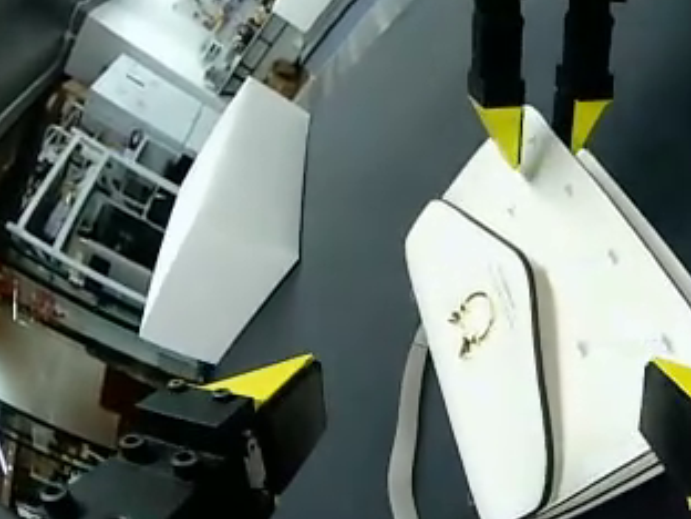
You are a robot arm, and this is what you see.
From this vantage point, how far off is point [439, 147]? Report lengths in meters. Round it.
about 0.43 m
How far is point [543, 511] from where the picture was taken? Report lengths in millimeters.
about 156 mm
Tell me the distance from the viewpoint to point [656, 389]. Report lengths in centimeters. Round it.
about 9 cm
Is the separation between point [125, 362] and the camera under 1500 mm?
no
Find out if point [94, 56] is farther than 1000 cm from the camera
no
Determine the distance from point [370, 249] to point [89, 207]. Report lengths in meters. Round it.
about 3.85 m
